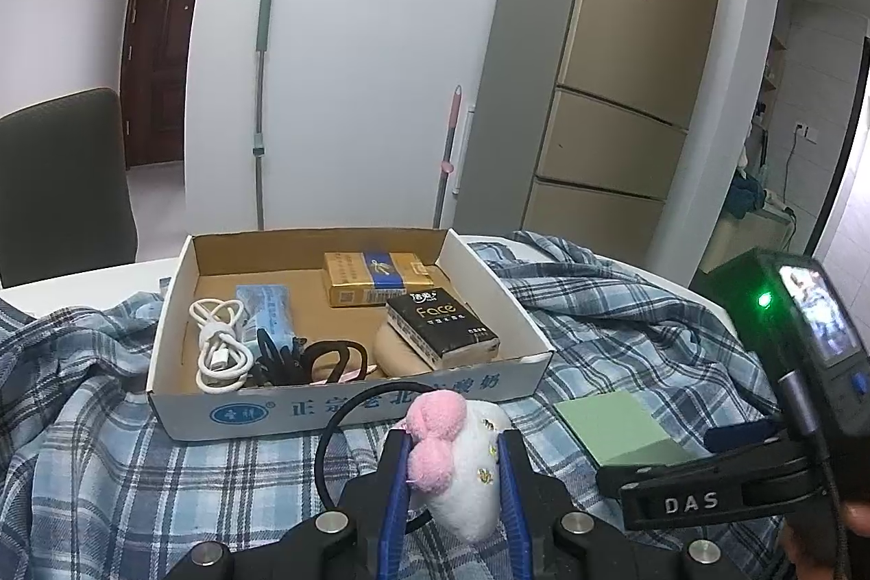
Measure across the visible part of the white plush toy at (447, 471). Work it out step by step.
Physical span ≈ 3.9 cm
Edge pixels: (440, 525), (458, 394)
Span in the image = √((458 − 440)² + (525 − 394)²) = 132 px
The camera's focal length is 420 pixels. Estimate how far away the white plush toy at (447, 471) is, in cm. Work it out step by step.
Distance = focal length × physical span ÷ span in the image = 420 × 3.9 ÷ 132 = 12.4 cm
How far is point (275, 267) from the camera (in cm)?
34.2
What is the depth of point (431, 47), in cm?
112.9
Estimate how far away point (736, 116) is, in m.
1.181
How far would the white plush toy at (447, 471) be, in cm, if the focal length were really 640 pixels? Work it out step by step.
Distance = focal length × physical span ÷ span in the image = 640 × 3.9 ÷ 132 = 18.9 cm
